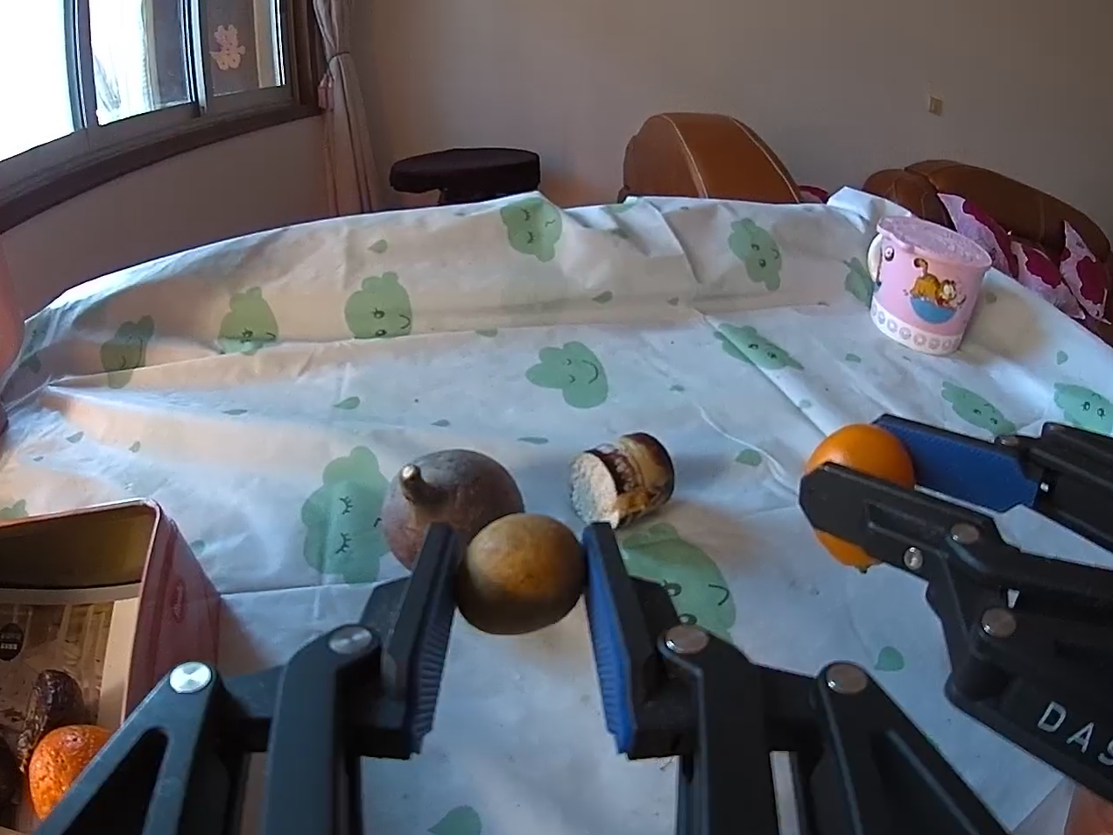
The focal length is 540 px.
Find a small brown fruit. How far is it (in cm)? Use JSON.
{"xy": [522, 586], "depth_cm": 10.1}
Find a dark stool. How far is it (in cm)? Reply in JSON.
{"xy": [465, 173], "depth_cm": 184.4}
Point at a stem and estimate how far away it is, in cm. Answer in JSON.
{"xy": [413, 482], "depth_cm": 15.4}
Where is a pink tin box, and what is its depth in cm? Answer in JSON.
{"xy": [180, 593], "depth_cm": 14.2}
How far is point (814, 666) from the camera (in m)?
0.145
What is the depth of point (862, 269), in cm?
40.1
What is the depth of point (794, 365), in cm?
30.3
